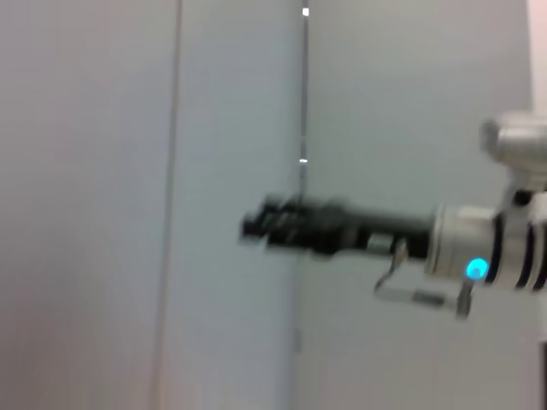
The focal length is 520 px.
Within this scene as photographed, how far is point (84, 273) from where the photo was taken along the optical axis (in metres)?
0.520

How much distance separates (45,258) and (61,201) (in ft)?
0.184

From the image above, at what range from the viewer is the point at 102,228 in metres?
0.540

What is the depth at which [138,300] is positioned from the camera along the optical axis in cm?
58.3

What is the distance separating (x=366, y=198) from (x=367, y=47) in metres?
0.277

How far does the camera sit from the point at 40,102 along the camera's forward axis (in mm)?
485

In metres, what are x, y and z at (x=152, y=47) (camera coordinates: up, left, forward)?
(0.189, 0.136, 0.618)

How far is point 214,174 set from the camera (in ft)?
2.352

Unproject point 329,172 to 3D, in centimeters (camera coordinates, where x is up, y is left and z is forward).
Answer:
(6.5, -11.5, 96.5)

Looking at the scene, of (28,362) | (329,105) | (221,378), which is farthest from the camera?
(329,105)

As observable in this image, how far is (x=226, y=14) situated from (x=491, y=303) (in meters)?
0.598

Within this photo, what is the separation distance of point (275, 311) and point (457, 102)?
18.10 inches

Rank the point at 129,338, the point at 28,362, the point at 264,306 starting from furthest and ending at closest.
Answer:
the point at 264,306 → the point at 129,338 → the point at 28,362

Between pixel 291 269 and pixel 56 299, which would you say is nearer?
pixel 56 299

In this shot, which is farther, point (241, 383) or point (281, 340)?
point (281, 340)

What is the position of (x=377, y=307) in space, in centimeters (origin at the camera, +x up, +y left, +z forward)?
(-17.4, -19.0, 90.3)

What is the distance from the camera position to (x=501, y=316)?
0.813m

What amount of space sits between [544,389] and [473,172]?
13.48 inches

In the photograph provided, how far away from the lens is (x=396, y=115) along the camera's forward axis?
2.997 feet

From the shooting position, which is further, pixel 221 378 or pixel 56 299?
pixel 221 378

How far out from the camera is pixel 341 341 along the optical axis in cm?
92.7

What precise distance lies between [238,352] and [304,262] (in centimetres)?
26.0

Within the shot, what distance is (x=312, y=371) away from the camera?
945 mm
